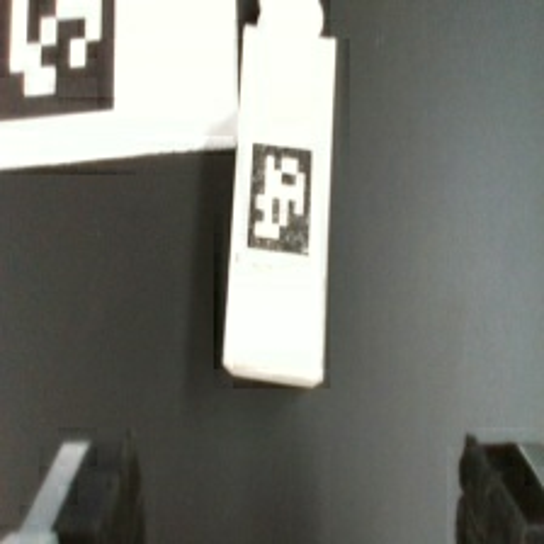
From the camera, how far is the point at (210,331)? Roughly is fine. 14 cm
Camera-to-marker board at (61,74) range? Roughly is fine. 15 cm
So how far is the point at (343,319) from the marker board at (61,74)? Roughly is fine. 12 cm
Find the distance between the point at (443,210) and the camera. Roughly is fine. 15 cm
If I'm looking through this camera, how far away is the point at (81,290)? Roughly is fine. 14 cm
